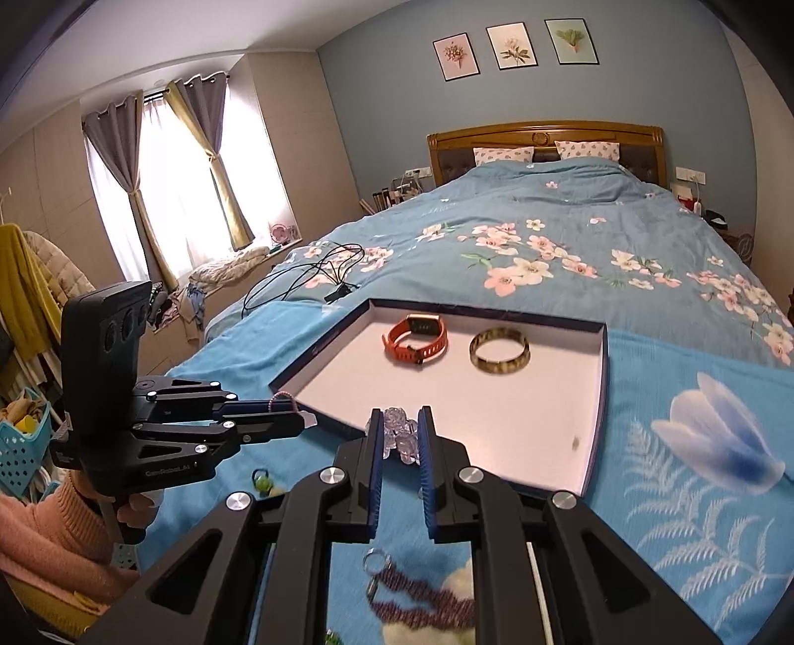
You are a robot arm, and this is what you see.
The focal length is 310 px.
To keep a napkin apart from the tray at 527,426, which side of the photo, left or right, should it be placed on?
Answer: Left.
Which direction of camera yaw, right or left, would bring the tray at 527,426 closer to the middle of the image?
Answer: Right.
